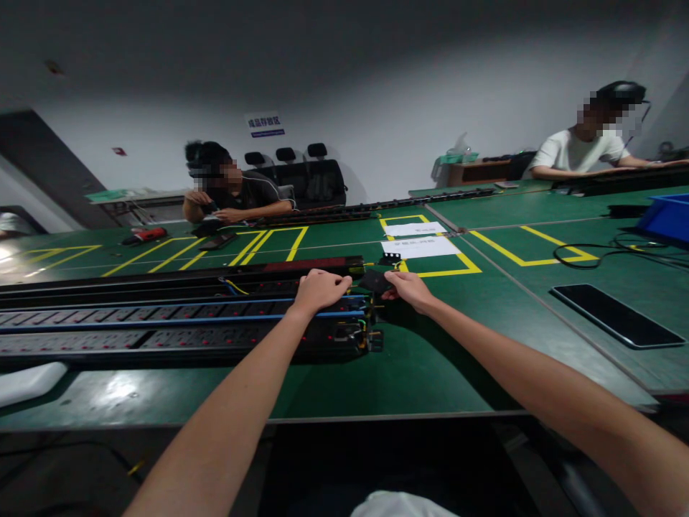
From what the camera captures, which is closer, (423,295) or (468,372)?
(468,372)

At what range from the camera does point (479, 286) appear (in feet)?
1.576

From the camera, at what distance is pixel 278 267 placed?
57.2cm

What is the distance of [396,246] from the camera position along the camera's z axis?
711 mm

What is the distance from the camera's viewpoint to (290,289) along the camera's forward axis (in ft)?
1.703

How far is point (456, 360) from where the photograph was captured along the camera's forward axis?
1.094 feet

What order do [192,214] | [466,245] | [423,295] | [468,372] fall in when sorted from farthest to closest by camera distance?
[192,214], [466,245], [423,295], [468,372]

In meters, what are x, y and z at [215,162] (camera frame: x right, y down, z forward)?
(-0.647, -0.646, 1.153)

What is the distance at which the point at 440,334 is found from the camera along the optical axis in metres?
0.385

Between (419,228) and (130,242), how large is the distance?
1.281m

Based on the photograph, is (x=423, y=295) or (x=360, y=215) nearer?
(x=423, y=295)

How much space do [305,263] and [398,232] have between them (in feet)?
1.337

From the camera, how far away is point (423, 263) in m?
0.600

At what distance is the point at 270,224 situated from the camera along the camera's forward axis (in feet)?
3.496

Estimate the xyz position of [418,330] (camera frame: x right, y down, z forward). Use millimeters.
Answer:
(136, 172, 400)

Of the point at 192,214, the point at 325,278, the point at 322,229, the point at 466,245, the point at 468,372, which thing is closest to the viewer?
the point at 468,372

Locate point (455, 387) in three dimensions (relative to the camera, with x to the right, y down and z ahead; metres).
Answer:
(0.151, 0.232, 0.298)

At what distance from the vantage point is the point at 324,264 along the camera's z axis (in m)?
0.570

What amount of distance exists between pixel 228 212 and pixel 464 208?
1133 millimetres

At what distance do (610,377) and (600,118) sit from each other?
5.902 ft

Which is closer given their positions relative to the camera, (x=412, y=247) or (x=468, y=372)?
(x=468, y=372)

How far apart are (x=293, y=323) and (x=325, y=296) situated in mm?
87

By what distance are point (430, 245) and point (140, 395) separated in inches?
29.70
